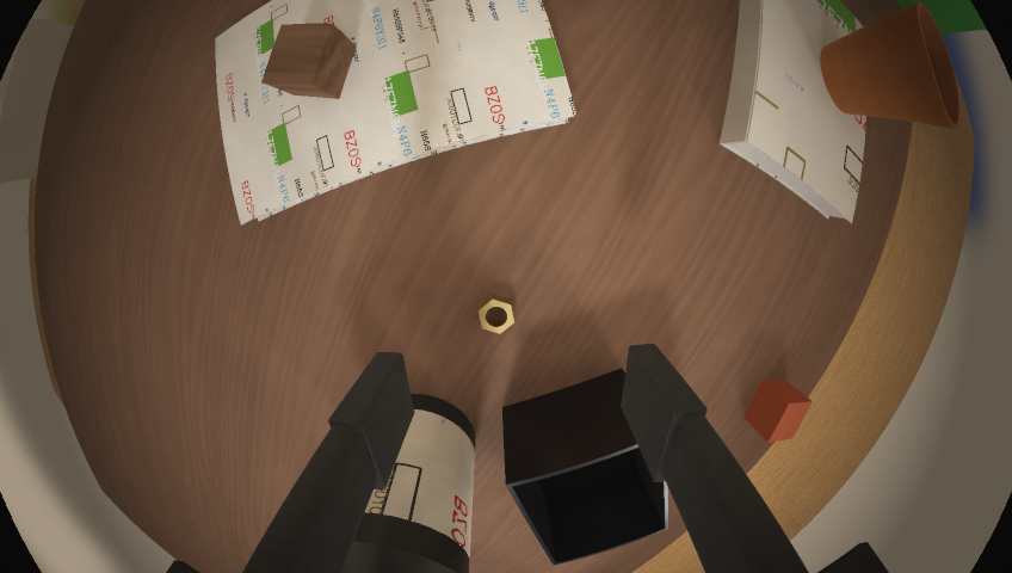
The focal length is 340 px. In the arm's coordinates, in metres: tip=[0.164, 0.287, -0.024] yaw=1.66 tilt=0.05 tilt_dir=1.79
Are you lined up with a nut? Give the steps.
Nut: at (495, 324)
Where the gripper would land: (509, 322)
Error right in the picture ≈ -0.006 m
Error up in the picture ≈ -0.001 m
Picture right, in the arm's axes = (cos(yaw), sin(yaw)) = (cos(1.66), sin(1.66)) = (-0.089, 0.996)
Picture up, in the arm's axes = (-sin(yaw), cos(yaw)) = (-0.996, -0.089)
Move = error right × picture right + error up × picture up = -0.006 × (-0.089, 0.996) + (-0.001) × (-0.996, -0.089) = (0.002, -0.006) m
Target = tip + move = (0.164, 0.287) + (0.002, -0.006) = (0.166, 0.281) m
Distance to move = √(0.002² + (-0.006)²) = 0.006 m
Lined up (within 0.02 m)? 0.006 < 0.02, so yes
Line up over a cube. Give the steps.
Cube: at (309, 60)
Where the gripper would land: (509, 322)
Error right in the picture ≈ -0.073 m
Error up in the picture ≈ 0.122 m
Picture right, in the arm's axes = (cos(yaw), sin(yaw)) = (cos(1.66), sin(1.66)) = (-0.089, 0.996)
Picture up, in the arm's axes = (-sin(yaw), cos(yaw)) = (-0.996, -0.089)
Move = error right × picture right + error up × picture up = -0.073 × (-0.089, 0.996) + 0.122 × (-0.996, -0.089) = (-0.115, -0.084) m
Target = tip + move = (0.164, 0.287) + (-0.115, -0.084) = (0.049, 0.203) m
Distance to move = √((-0.115)² + (-0.084)²) = 0.142 m
Lined up to begin with (within 0.02 m)? 0.142 ≥ 0.02, so no
